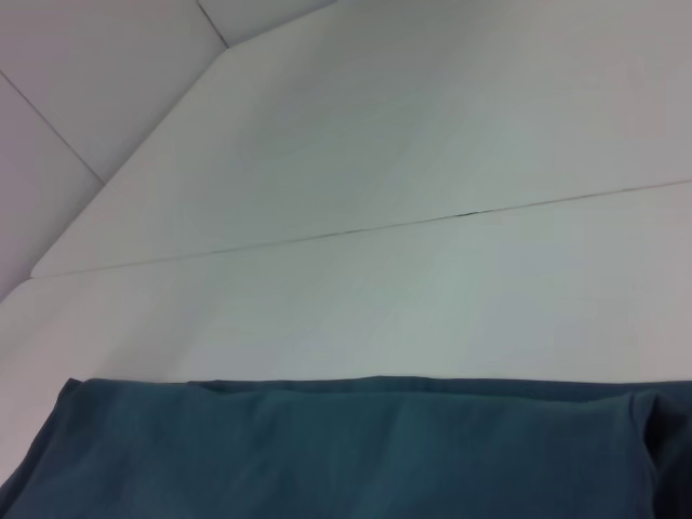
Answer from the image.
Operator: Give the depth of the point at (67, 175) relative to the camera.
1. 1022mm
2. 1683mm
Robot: 1.
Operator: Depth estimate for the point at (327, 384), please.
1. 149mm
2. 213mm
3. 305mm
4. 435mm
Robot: 4.
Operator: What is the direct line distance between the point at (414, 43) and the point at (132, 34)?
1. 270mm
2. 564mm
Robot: 2.
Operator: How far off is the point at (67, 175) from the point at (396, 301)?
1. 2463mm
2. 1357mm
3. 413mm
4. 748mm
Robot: 4.
